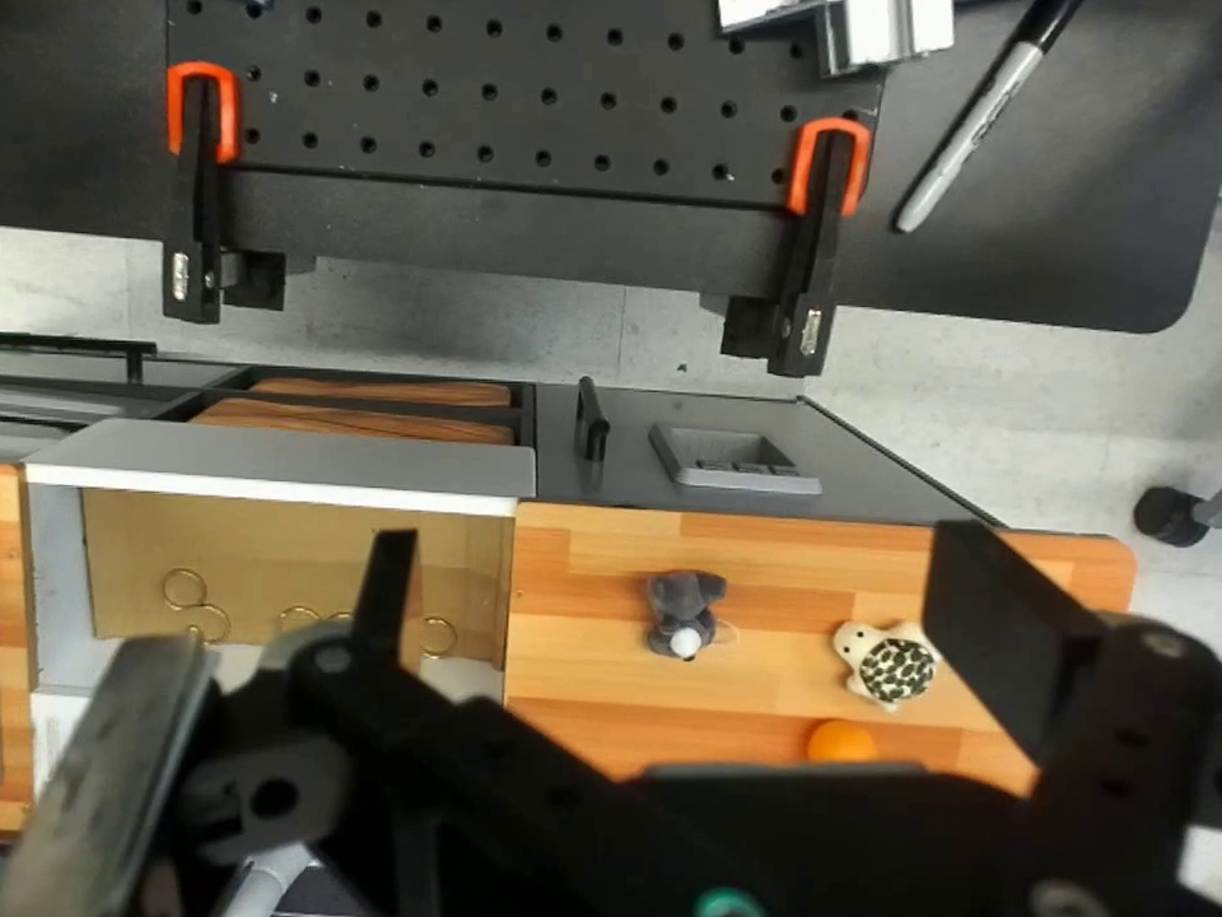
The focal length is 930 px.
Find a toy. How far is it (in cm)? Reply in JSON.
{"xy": [892, 657], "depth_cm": 60.0}
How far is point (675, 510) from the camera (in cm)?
61.4
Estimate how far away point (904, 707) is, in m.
0.630
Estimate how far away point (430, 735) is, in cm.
9.2
